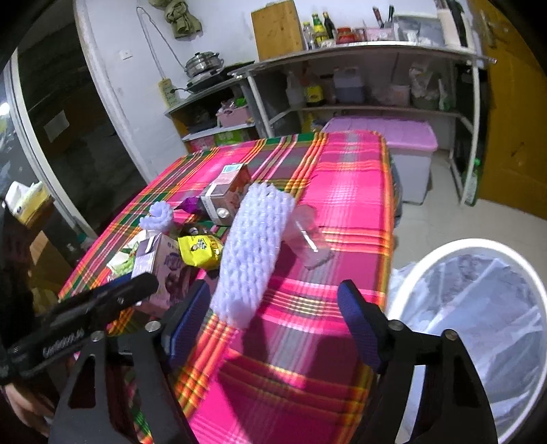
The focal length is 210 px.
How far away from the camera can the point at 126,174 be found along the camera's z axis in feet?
8.243

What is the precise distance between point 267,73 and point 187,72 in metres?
0.739

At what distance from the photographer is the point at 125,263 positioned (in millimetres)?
188

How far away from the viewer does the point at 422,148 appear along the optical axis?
608 mm

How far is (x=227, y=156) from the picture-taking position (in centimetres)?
46.4

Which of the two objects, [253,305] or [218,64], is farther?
[218,64]

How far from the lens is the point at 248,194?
6.72 inches

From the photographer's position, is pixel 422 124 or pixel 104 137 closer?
pixel 422 124

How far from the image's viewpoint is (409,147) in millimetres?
641

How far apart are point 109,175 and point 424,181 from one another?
3.439 metres

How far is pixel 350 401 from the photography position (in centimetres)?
9.5

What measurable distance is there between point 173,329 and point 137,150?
149.0 cm

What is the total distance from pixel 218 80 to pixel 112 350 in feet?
4.046

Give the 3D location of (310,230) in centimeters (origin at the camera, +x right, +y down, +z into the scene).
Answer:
(3.3, 0.0, 18.0)

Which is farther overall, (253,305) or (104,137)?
(104,137)

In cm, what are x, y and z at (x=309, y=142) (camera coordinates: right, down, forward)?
(7.2, -17.0, 38.3)

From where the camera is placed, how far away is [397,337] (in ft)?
0.205

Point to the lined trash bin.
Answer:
(478, 327)

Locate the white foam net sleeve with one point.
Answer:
(252, 252)
